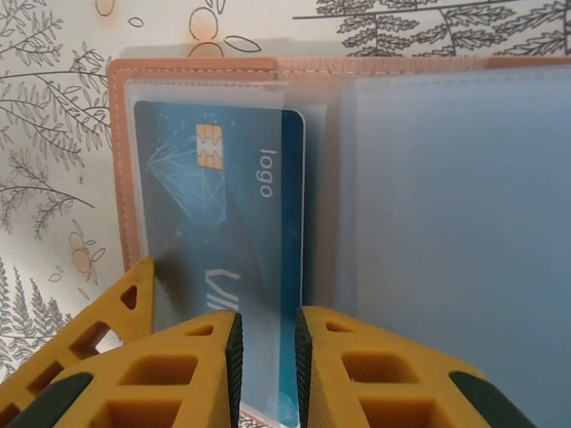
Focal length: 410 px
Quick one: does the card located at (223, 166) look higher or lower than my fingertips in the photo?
higher
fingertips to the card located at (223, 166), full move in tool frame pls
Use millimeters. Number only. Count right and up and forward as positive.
[-11, +31, +22]
